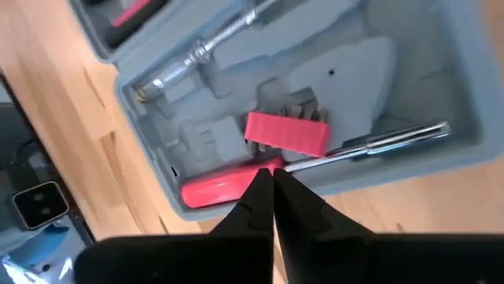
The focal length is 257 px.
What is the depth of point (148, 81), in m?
0.20
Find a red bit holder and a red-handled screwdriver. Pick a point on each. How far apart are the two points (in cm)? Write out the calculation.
Red bit holder: pixel (288, 133), depth ≈ 15.0 cm
Red-handled screwdriver: pixel (229, 185), depth ≈ 19.0 cm
Difference in the image plane ≈ 5.4 cm
Depth difference = 19.0 − 15.0 = 4.0 cm
Total distance = √(difference in the image plane² + depth difference²) = √(5.4² + 4.0²) = 6.7 cm
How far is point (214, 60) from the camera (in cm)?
17.3
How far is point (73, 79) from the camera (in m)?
0.26
